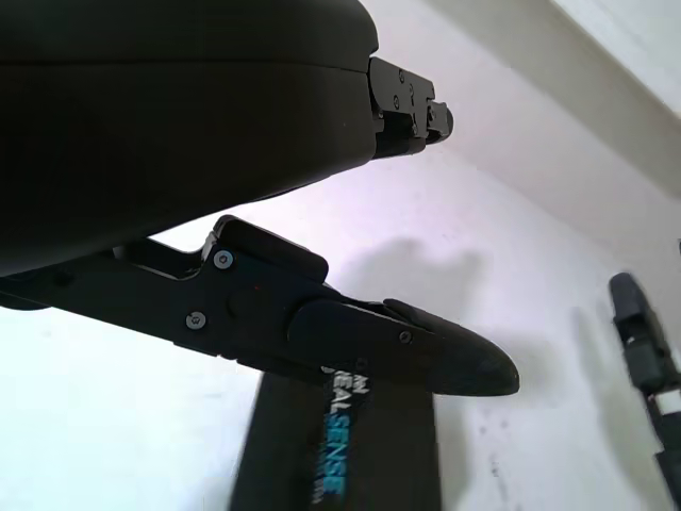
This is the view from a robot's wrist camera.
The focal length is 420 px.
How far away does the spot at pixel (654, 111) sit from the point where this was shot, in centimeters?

Around 50 centimeters.

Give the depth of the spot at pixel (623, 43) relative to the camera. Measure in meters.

About 0.45 meters.

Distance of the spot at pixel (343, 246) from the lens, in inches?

It's about 14 inches away.

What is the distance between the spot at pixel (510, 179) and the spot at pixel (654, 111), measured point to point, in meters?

About 0.18 meters, straight-line.

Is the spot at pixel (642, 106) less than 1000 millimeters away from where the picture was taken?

yes

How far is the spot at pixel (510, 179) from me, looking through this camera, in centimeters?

Approximately 60 centimeters.

